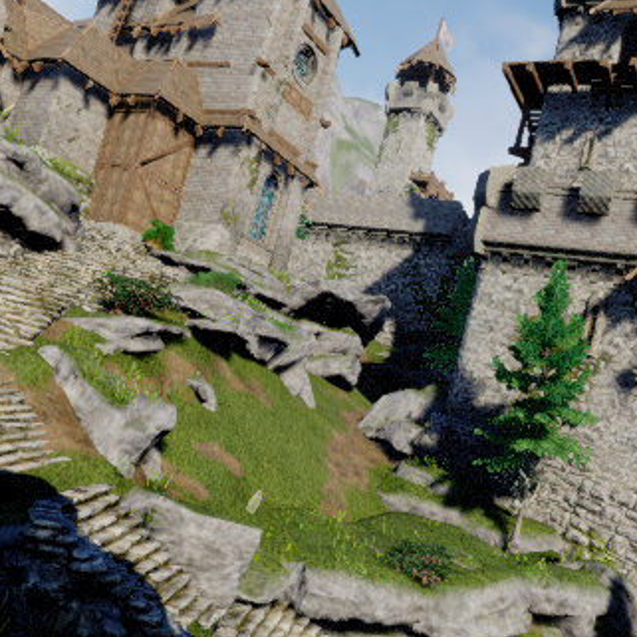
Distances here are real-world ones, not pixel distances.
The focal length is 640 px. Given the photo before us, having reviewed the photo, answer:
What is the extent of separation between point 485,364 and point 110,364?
15.9 meters

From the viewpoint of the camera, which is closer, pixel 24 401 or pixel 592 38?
pixel 24 401

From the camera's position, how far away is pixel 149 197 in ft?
111

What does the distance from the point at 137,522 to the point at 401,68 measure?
7599 centimetres

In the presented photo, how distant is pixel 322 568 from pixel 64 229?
15.7 metres

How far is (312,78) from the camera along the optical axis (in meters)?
38.4

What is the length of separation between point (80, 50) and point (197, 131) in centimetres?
618

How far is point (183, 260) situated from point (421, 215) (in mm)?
20615

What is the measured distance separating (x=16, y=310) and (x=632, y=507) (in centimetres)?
2149

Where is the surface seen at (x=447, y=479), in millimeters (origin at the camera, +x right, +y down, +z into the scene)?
(5200, 6442, 24377)

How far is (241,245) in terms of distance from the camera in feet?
116

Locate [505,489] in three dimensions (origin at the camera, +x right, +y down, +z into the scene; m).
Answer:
(7.71, 7.04, 24.78)

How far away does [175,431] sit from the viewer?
60.1ft

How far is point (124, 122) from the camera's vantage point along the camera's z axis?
34.5 meters

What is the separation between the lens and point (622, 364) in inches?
955

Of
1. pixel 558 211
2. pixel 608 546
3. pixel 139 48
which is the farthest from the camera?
pixel 139 48

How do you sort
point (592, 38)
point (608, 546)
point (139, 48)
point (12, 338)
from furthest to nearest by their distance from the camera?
point (139, 48) > point (592, 38) > point (608, 546) > point (12, 338)

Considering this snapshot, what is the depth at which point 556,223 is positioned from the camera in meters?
26.9

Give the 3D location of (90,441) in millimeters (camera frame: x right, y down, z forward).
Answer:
(-5156, 2918, 15403)

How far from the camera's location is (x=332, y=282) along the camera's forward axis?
34.6 meters

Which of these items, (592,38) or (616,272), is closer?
(616,272)

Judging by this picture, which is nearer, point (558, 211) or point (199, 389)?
point (199, 389)

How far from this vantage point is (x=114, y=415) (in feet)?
52.0
